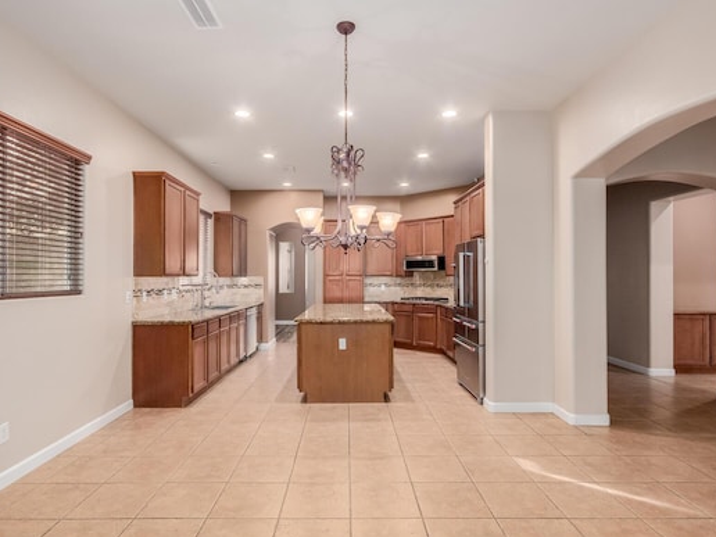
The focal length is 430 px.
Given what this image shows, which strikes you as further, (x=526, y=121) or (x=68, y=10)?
(x=526, y=121)

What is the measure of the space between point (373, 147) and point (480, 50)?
2382 mm

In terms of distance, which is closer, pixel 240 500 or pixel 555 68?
pixel 240 500

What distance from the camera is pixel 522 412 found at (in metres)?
4.29

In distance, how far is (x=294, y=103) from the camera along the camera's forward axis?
13.4ft

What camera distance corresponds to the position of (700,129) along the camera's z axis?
4.34 m

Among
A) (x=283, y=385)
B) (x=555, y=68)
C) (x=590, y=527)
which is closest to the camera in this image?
(x=590, y=527)

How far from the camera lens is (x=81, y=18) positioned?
107 inches

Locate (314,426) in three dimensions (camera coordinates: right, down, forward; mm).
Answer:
(-401, 1432, 3849)

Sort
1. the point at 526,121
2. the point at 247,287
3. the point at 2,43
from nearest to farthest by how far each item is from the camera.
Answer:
the point at 2,43 → the point at 526,121 → the point at 247,287

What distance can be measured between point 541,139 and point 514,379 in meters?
2.41

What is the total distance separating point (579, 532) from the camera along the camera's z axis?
7.46ft

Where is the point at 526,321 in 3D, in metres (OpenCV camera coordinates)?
(1.67, 0.53, 4.33)

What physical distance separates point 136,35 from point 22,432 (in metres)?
2.83

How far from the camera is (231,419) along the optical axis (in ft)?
13.2

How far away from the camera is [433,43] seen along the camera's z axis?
3.07 m

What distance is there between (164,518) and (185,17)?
3016mm

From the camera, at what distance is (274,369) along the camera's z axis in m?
6.20

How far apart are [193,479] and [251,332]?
4.38 meters

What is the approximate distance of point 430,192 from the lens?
8314mm

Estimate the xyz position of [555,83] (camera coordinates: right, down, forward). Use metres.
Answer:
(1.69, -1.58, 3.76)

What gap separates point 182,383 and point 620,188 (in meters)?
6.41

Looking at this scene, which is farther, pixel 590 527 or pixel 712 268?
pixel 712 268
